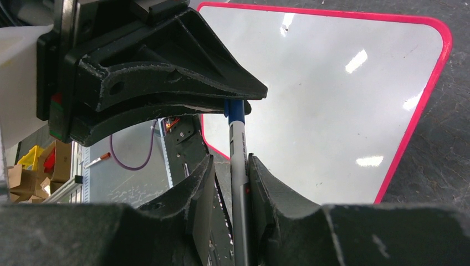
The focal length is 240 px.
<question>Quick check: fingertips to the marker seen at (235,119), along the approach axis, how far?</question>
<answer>About 0.025 meters.</answer>
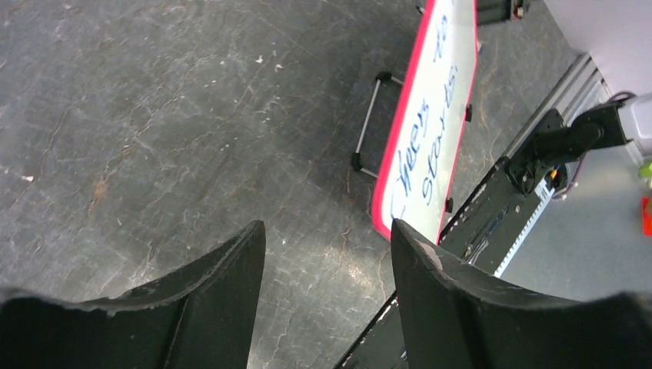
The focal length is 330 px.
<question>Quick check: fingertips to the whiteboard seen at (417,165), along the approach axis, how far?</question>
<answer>About 0.127 meters.</answer>
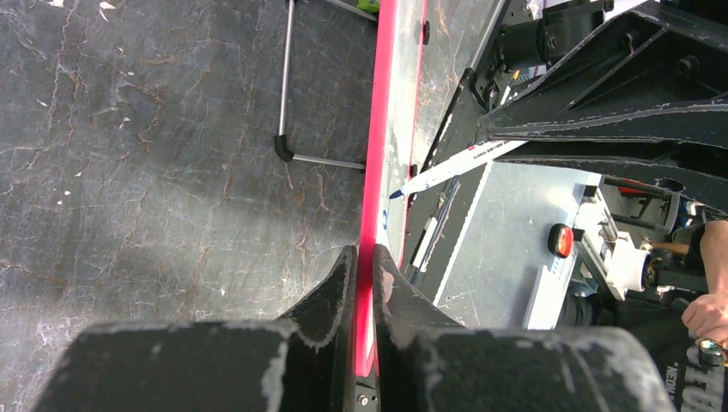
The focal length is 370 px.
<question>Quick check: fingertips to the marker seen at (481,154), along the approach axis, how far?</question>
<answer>About 0.053 meters.</answer>
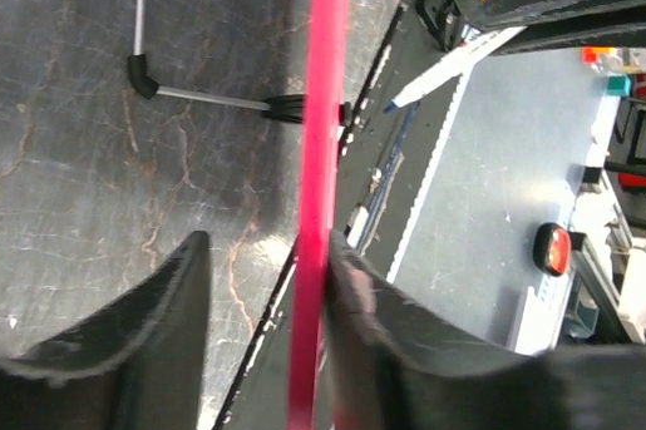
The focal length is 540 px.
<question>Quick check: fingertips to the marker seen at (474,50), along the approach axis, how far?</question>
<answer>About 0.116 meters.</answer>
